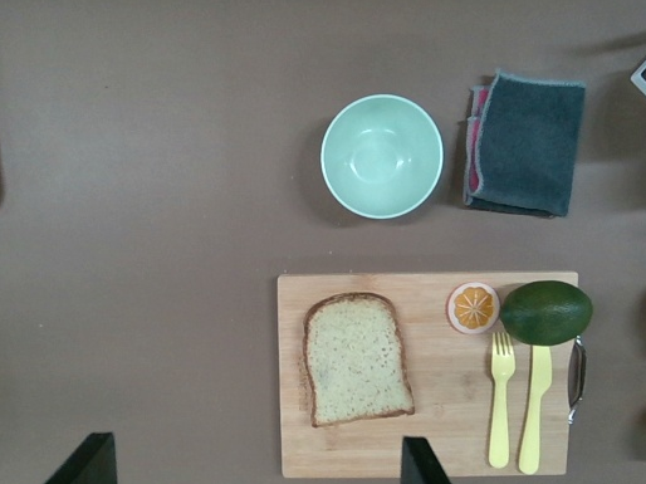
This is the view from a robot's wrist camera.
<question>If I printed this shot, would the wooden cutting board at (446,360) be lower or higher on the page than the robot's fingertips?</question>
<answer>higher</answer>
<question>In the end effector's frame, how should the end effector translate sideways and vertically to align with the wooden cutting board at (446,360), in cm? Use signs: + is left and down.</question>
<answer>[-18.4, 8.3]</answer>
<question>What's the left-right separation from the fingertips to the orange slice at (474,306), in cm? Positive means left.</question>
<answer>-21.0</answer>
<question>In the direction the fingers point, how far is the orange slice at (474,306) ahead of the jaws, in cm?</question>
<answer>36.3</answer>
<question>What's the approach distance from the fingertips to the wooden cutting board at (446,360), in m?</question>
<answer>0.370</answer>
